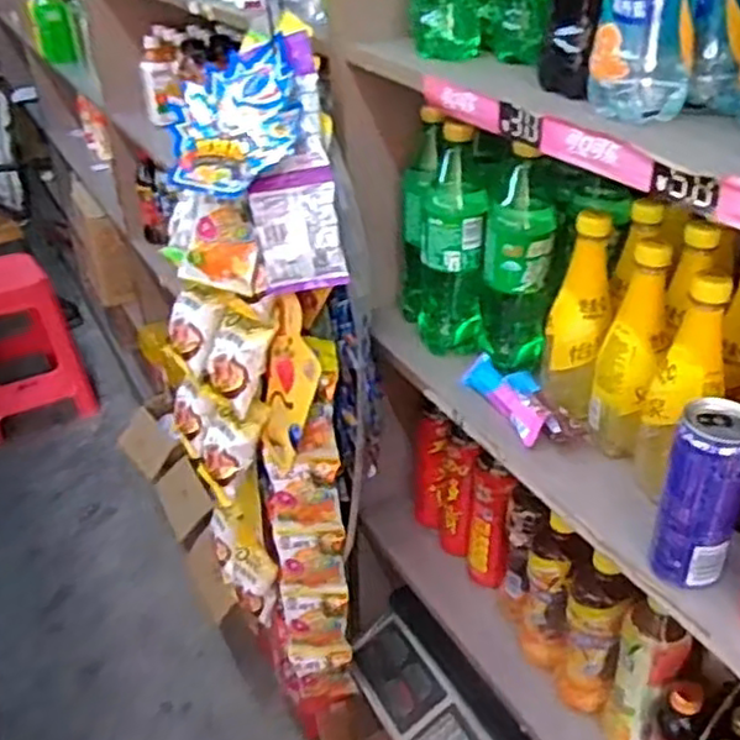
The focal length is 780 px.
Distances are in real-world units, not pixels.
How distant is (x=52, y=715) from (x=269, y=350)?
115.4cm

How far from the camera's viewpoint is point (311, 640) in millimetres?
1091

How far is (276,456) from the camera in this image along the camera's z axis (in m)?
0.95

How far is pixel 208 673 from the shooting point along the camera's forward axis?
5.552 ft

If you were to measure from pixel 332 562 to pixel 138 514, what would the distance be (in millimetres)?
1198

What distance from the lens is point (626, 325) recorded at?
0.66 meters

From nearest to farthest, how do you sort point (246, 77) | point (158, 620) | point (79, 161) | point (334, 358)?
point (246, 77), point (334, 358), point (158, 620), point (79, 161)

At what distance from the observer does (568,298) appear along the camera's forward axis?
0.72m

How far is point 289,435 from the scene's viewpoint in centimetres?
90.1

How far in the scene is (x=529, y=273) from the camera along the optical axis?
0.78 meters

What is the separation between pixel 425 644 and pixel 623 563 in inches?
25.40

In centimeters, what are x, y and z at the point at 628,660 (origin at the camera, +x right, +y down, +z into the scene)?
(25.1, 28.2, 74.3)

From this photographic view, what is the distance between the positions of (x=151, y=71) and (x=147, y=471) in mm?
990

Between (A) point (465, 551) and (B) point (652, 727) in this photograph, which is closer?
(B) point (652, 727)

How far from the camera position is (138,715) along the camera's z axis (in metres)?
1.63

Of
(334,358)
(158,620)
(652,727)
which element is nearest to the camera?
(652,727)

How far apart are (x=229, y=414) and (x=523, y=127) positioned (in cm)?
51.5

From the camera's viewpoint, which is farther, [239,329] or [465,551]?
[465,551]

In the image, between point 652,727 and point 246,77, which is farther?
point 246,77

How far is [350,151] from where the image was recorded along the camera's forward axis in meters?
0.88

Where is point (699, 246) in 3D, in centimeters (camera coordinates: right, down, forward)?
(29.2, -11.0, 67.0)

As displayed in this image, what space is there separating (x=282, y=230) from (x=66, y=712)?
1.29 metres

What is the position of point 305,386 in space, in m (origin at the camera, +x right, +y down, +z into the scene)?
(-0.068, 0.017, 0.866)
